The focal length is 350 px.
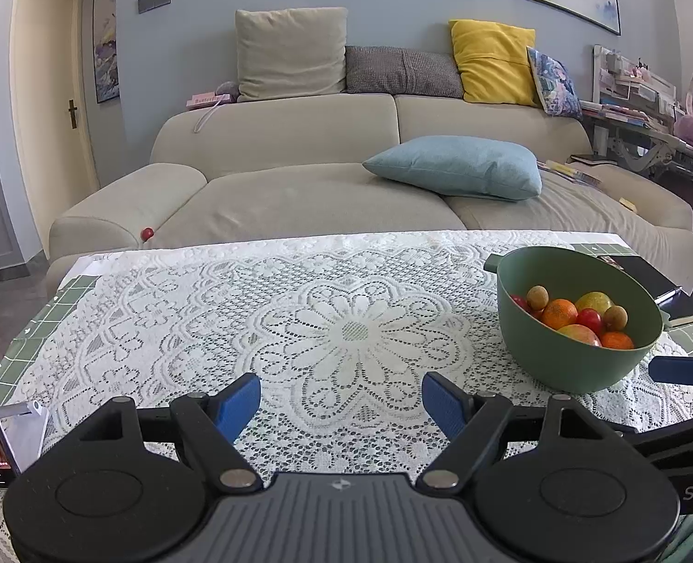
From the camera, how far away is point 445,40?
1.222 m

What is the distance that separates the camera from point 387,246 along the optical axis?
0.568 meters

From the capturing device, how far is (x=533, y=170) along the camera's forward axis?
72.8 cm

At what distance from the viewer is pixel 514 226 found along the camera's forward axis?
0.688 metres

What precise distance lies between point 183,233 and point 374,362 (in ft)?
1.830

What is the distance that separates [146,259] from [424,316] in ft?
1.655

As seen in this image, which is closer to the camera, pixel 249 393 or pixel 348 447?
pixel 249 393

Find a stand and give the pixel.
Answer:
(26,434)

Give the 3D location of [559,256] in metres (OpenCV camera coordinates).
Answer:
(0.264, -0.034, 0.369)

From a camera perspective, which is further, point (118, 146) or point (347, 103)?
point (118, 146)

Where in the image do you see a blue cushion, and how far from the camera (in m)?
[459, 168], 0.775 m

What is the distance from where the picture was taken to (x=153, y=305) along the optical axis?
43.7 centimetres

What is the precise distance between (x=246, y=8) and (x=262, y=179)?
2.997 ft

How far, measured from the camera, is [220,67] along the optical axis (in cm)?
121.6

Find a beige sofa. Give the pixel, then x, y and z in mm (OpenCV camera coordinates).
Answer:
(293, 200), at (-124, -189, 783)

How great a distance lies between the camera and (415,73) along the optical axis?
119.8cm

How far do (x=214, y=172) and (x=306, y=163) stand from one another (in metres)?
0.358

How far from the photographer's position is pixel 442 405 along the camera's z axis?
0.407ft

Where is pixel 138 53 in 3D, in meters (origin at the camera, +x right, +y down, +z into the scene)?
(-0.949, -1.069, 1.117)

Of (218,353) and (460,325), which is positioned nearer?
(218,353)
